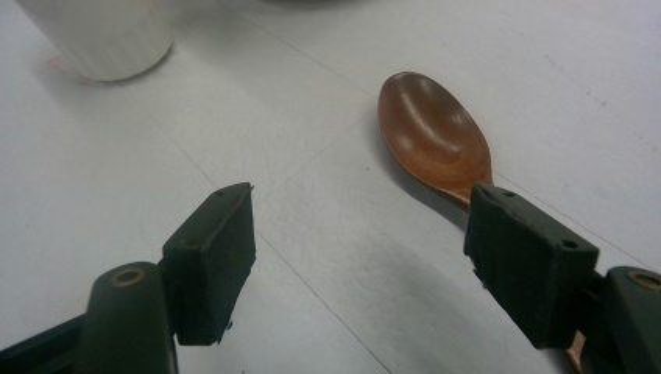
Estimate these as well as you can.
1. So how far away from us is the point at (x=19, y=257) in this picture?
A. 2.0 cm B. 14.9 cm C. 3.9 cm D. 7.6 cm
B. 14.9 cm
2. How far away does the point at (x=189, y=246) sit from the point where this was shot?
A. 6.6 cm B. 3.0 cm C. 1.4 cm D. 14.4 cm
A. 6.6 cm
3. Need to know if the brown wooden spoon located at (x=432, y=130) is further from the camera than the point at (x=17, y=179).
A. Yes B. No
B. No
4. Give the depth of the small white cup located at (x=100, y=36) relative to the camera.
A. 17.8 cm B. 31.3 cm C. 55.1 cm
A. 17.8 cm
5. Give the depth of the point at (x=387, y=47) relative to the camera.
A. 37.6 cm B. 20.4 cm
B. 20.4 cm
